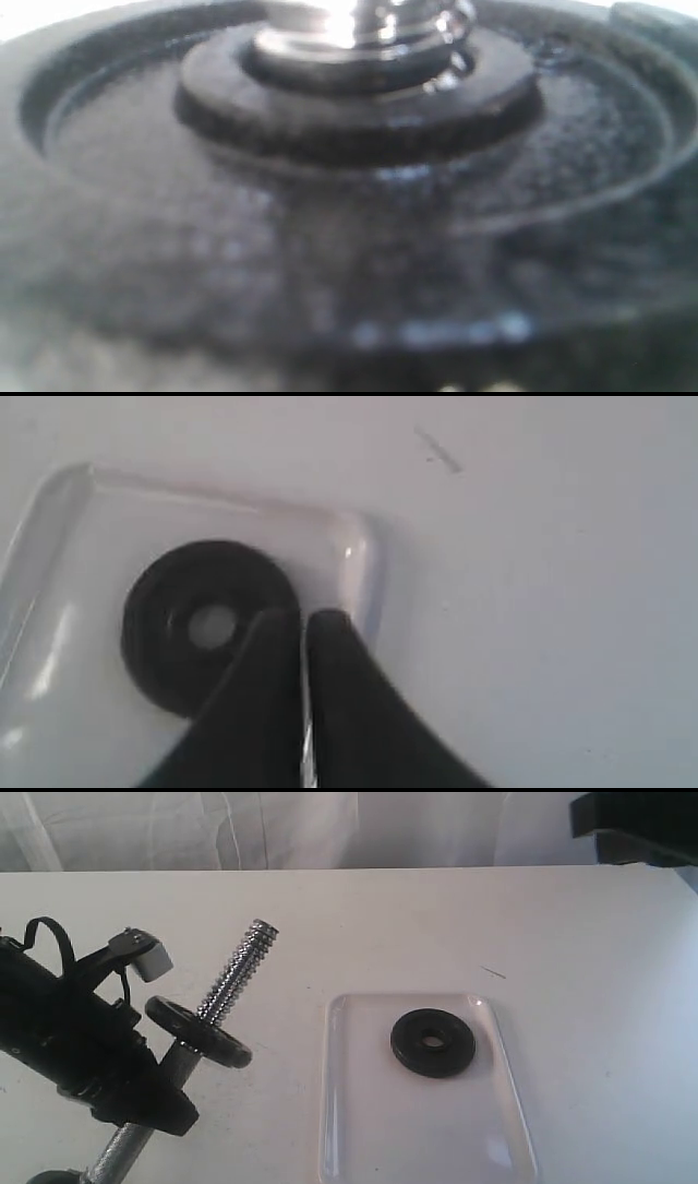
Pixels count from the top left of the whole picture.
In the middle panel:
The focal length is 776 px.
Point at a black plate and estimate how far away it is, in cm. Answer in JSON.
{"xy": [207, 626], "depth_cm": 39.8}
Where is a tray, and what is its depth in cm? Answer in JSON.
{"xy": [19, 756], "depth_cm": 38.4}
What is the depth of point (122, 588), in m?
0.421
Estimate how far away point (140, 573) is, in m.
0.424
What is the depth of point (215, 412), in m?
0.473
